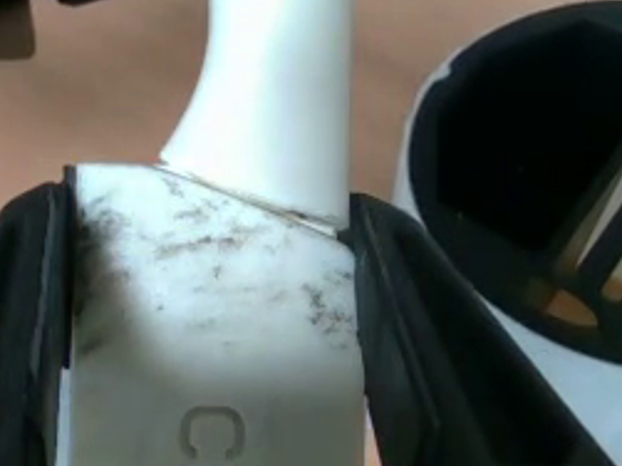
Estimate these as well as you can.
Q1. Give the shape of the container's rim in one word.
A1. round

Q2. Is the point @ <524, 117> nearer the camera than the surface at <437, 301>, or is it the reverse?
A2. surface at <437, 301>

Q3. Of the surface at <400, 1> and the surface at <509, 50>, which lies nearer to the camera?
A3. surface at <509, 50>

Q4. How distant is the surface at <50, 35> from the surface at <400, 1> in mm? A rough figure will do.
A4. 270

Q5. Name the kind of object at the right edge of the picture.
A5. a white and black container

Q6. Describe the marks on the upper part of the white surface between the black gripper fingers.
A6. dark smudges and scuffs

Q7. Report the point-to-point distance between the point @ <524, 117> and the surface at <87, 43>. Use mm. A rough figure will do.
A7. 409

